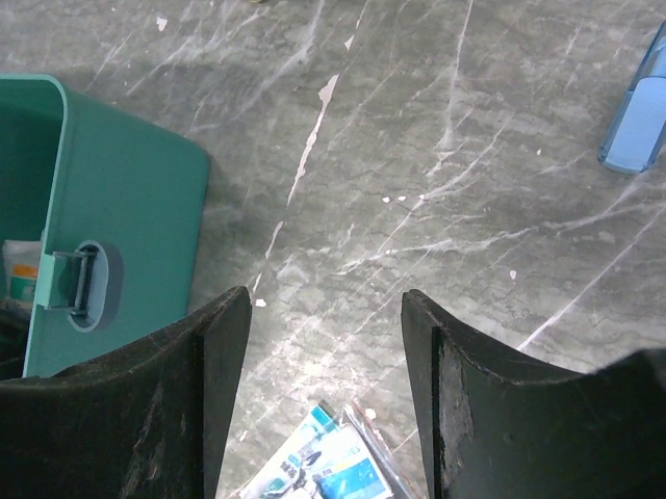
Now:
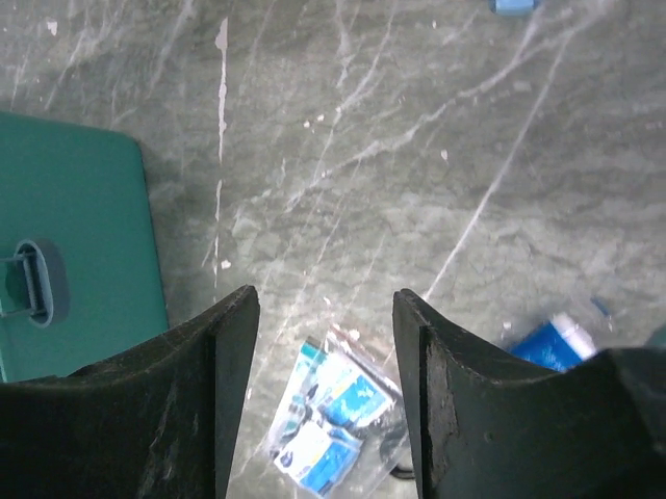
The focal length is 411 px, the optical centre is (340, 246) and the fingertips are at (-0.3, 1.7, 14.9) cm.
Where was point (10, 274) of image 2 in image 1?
[66, 270]
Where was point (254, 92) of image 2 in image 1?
[343, 151]
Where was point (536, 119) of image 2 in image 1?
[612, 270]
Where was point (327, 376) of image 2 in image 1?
[332, 448]
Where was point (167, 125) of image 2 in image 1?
[244, 151]
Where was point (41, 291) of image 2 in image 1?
[88, 292]
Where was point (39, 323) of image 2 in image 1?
[79, 326]
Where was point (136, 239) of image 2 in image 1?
[181, 252]
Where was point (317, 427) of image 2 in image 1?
[308, 496]
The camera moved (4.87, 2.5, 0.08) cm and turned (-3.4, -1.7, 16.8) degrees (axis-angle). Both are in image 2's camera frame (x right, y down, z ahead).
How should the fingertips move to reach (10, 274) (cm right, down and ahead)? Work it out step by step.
In image 1: (66, 270)
Lens distortion: small
Without the rotation = (66, 270) rotated by (3.4, 1.7, -16.8) degrees = (100, 320)
Parallax in x = 100 − 10 = 90 px
Pixels from centre = 100 − 340 = -240 px
Depth = (focal length × move right − pixels from centre × move ahead) ÷ parallax = (411 × 4.87 − (-240) × 0.08) ÷ 90 = (2001.57 − (-19.2)) ÷ 90 = 2020.77 ÷ 90 = 22.5 cm
Right of the camera ≈ -18.4 cm
Down from the camera ≈ 1.6 cm
Offset = (right, down, depth) − fingertips = (-18.4, 1.6, 22.5) − (-0.3, 1.7, 14.9) = (-18.1, -0.1, 7.6) cm
Would the fingertips close on that exact spot? no
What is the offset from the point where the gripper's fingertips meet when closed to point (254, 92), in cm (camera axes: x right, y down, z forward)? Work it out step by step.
In image 1: (343, 151)
Lens distortion: small
Without the rotation = (343, 151) rotated by (3.4, 1.7, -16.8) degrees = (324, 127)
Parallax in x = 324 − 254 = 70 px
Pixels from centre = 324 − 340 = -16 px
Depth = (focal length × move right − pixels from centre × move ahead) ÷ parallax = (411 × 4.87 − (-16) × 0.08) ÷ 70 = (2001.57 − (-1.28)) ÷ 70 = 2002.85 ÷ 70 = 28.6 cm
Right of the camera = (x − centre x) × depth ÷ focal length = (254 − 340) × 28.6 ÷ 411 = -6.0 cm
Down from the camera = (y − centre y) × depth ÷ focal length = (92 − 246) × 28.6 ÷ 411 = -10.7 cm
Offset = (right, down, depth) − fingertips = (-6.0, -10.7, 28.6) − (-0.3, 1.7, 14.9) = (-5.7, -12.4, 13.7) cm
Would the fingertips close on that exact spot? no
